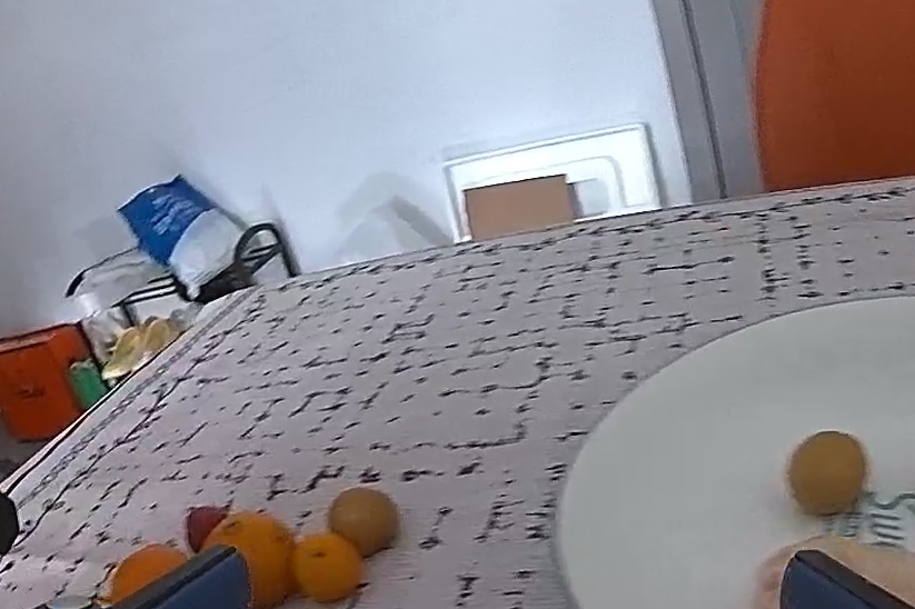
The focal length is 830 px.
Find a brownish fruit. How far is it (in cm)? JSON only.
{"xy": [367, 517], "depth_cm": 30.3}
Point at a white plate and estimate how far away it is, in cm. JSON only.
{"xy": [676, 502], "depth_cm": 26.2}
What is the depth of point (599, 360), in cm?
38.7
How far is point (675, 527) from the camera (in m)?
0.255
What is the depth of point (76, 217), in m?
2.147
